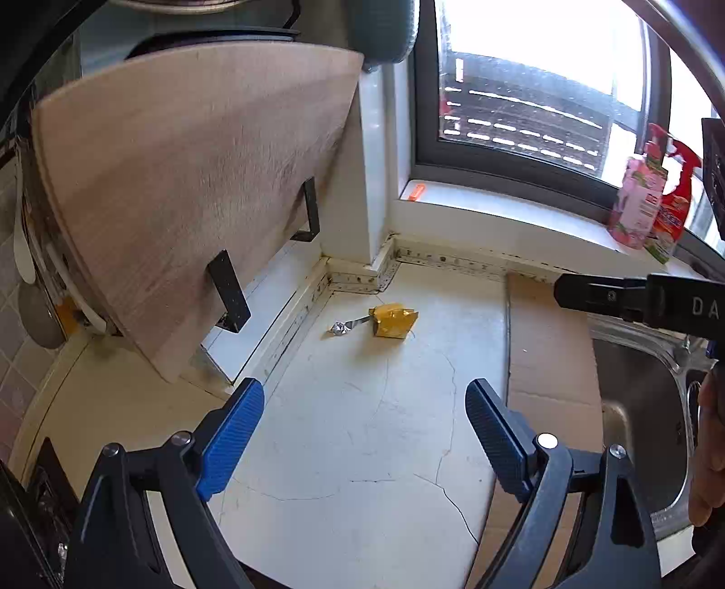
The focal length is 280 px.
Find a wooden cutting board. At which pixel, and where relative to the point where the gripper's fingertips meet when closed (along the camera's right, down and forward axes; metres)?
[190,190], offset (-0.095, -0.100, -0.005)

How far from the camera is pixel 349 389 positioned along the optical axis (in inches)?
13.59

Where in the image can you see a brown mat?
(553, 363)

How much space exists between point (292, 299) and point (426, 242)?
260mm

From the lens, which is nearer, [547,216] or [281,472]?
[281,472]

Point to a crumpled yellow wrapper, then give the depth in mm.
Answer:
(393, 322), 367 mm

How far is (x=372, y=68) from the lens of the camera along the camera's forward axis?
9.80 inches

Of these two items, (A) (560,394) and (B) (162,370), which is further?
(A) (560,394)

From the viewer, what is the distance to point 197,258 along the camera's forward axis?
0.538ft

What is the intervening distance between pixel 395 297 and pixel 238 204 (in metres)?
0.315

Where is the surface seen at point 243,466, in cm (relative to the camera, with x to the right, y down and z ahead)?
(-14.1, 19.0, 27.5)

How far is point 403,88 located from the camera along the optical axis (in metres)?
0.359

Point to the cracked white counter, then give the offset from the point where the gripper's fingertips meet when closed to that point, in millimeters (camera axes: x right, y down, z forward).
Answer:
[363,431], offset (3, 109, 175)

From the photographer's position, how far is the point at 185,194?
123mm

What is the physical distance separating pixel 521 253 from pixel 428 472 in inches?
15.55

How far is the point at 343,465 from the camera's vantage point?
277 millimetres

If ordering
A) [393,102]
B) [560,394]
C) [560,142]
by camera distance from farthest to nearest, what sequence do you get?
[560,142] > [393,102] > [560,394]

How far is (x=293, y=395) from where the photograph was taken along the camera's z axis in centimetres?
34.3

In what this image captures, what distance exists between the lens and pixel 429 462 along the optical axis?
0.271 metres

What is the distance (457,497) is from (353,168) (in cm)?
41.8

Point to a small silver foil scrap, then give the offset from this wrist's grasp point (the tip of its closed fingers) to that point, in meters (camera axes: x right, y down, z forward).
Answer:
[339,327], offset (-0.032, -0.005, 0.282)

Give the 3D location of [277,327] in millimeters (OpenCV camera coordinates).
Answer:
(-113, 28, 373)
